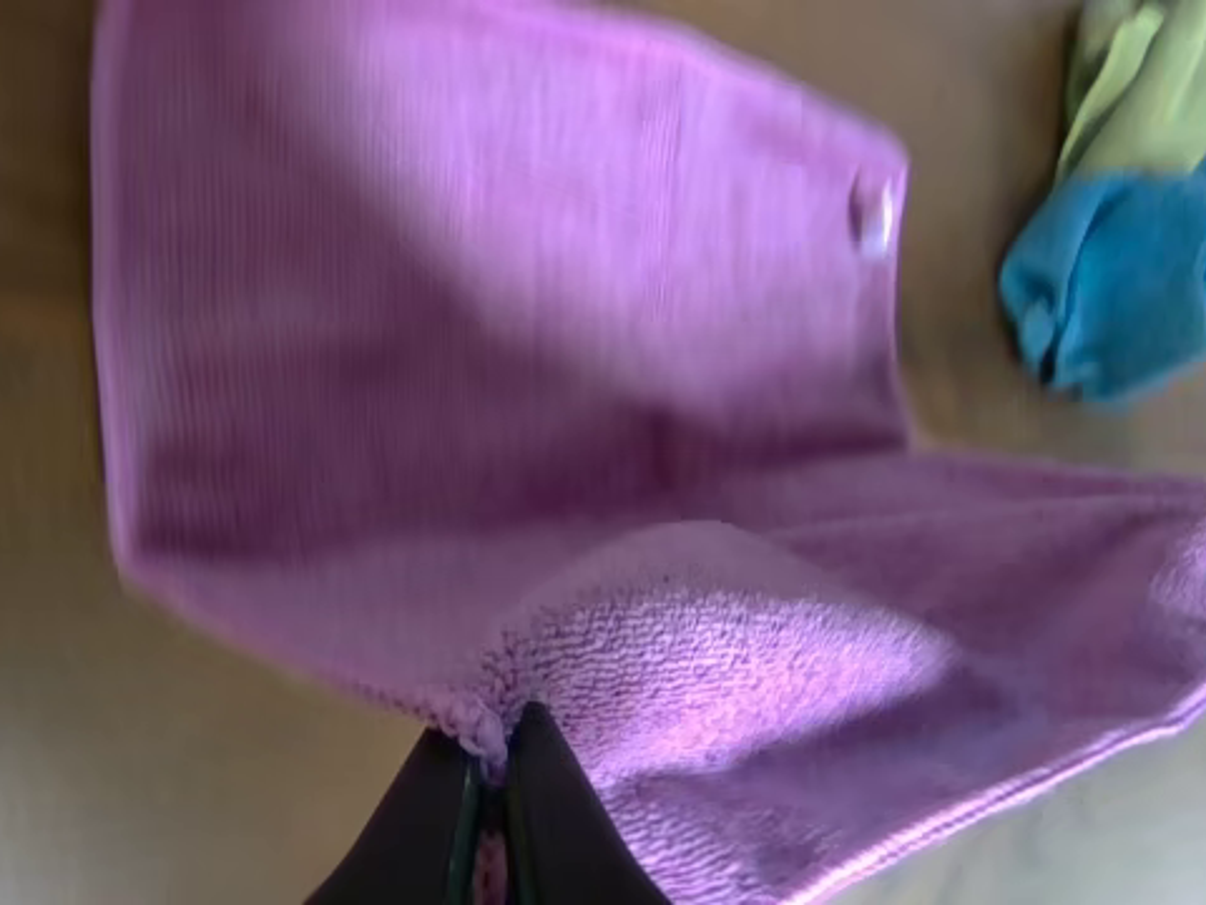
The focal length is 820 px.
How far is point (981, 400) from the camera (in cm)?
40.5
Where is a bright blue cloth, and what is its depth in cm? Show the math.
Pixel: (1146, 250)
Edge pixels: (1132, 174), (1160, 384)
Size in pixels = √((1160 − 1132)² + (384 − 174)²) = 212 px
True size ≈ 11.2 cm
Depth = focal length × true size / size in pixels = 820 × 11.2 / 212 = 43.3 cm
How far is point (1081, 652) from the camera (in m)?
0.203
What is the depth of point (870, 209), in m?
0.333
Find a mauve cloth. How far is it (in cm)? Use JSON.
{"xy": [516, 473], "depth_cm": 22.7}
